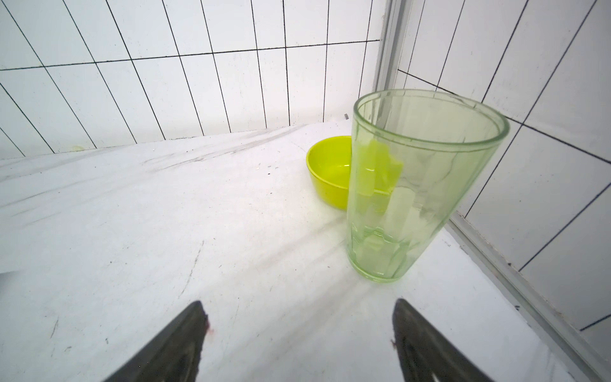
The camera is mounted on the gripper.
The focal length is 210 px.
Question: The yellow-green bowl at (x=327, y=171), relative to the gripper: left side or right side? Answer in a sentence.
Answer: Aligning the TCP with the yellow-green bowl at (x=327, y=171) requires a shift to the right.

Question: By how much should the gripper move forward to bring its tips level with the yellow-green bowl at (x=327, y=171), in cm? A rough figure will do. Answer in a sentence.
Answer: Moving straight along its axis, the tool tip reaches the level of the yellow-green bowl at (x=327, y=171) after 22cm.

